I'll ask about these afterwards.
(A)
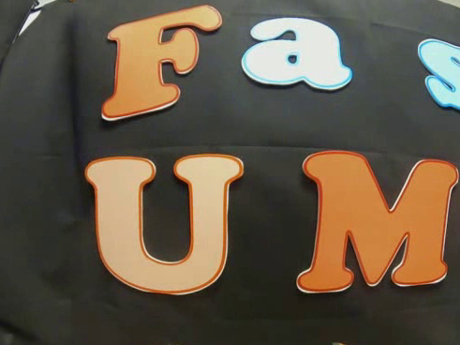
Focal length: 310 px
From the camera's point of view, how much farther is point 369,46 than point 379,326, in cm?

15.3 cm.

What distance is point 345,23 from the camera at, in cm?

65.5 cm.

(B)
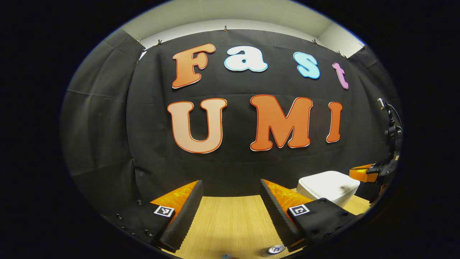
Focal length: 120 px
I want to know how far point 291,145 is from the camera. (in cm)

53.8 cm.

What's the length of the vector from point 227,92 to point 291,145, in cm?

45.4 cm.

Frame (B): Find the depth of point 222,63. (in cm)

54.4 cm.

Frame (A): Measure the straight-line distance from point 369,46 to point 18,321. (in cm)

106.3 cm.

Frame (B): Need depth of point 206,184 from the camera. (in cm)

57.8 cm.

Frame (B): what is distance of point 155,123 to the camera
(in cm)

56.6 cm.

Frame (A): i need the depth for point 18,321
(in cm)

42.9 cm.

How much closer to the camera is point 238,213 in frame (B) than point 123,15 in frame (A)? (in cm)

27.4 cm.

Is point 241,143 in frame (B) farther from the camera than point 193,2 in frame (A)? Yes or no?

No.

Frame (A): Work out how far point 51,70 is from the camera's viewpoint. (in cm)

64.7 cm.

